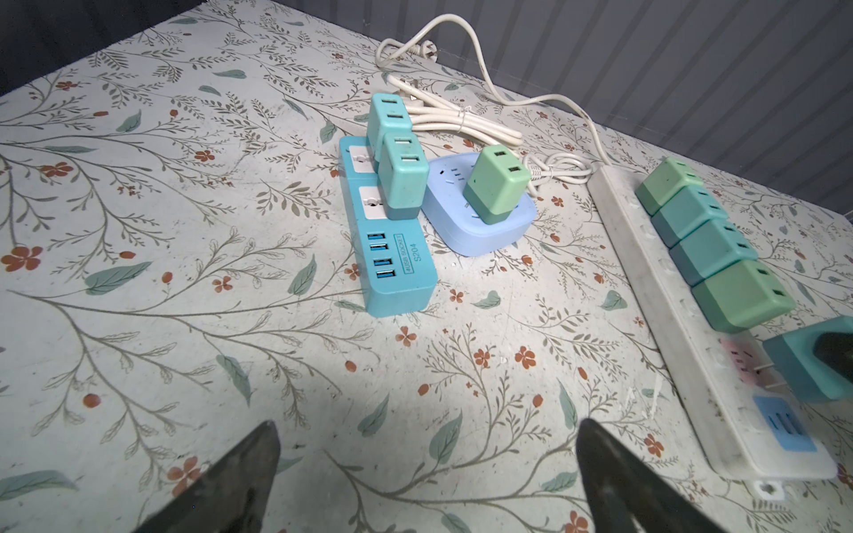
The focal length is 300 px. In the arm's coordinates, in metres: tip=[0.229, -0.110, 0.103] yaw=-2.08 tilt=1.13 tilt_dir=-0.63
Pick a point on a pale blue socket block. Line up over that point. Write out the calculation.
Pale blue socket block: at (472, 237)
Spot straight below the gripper: (382, 471)
Offset right in the picture ≈ 0.059 m
Offset up in the picture ≈ 0.153 m
Picture right, in the arm's axes = (cos(yaw), sin(yaw)) = (cos(-2.08), sin(-2.08)) = (-0.487, -0.873)
Picture up, in the arm's axes = (-sin(yaw), cos(yaw)) = (0.873, -0.487)
Move = offset right * picture right + offset up * picture up = 0.059 * (-0.487, -0.873) + 0.153 * (0.873, -0.487) = (0.105, -0.126) m
Goal = tip + move = (0.229, -0.110) + (0.105, -0.126) = (0.334, -0.236) m
Distance to move = sqrt(0.105^2 + (-0.126)^2) = 0.164 m
Already lined up (within 0.02 m)? 0.164 >= 0.02, so no
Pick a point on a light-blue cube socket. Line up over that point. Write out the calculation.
Light-blue cube socket: at (715, 247)
Spot straight below the gripper: (382, 471)
Offset right in the picture ≈ 0.266 m
Offset up in the picture ≈ 0.151 m
Picture right, in the arm's axes = (cos(yaw), sin(yaw)) = (cos(-2.08), sin(-2.08)) = (-0.487, -0.873)
Picture up, in the arm's axes = (-sin(yaw), cos(yaw)) = (0.873, -0.487)
Move = offset right * picture right + offset up * picture up = 0.266 * (-0.487, -0.873) + 0.151 * (0.873, -0.487) = (0.002, -0.306) m
Goal = tip + move = (0.229, -0.110) + (0.002, -0.306) = (0.231, -0.416) m
Distance to move = sqrt(0.002^2 + (-0.306)^2) = 0.306 m
Already lined up (within 0.02 m)? 0.306 >= 0.02, so no
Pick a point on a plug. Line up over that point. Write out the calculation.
Plug: at (404, 167)
Spot straight below the gripper: (382, 471)
Offset right in the picture ≈ -0.009 m, after correcting for the viewing angle (in raw pixels, the point is right of the landing spot)
Offset up in the picture ≈ 0.152 m
Picture right, in the arm's axes = (cos(yaw), sin(yaw)) = (cos(-2.08), sin(-2.08)) = (-0.487, -0.873)
Picture up, in the arm's axes = (-sin(yaw), cos(yaw)) = (0.873, -0.487)
Move = offset right * picture right + offset up * picture up = -0.009 * (-0.487, -0.873) + 0.152 * (0.873, -0.487) = (0.137, -0.066) m
Goal = tip + move = (0.229, -0.110) + (0.137, -0.066) = (0.366, -0.176) m
Distance to move = sqrt(0.137^2 + (-0.066)^2) = 0.152 m
Already lined up (within 0.02 m)? 0.152 >= 0.02, so no
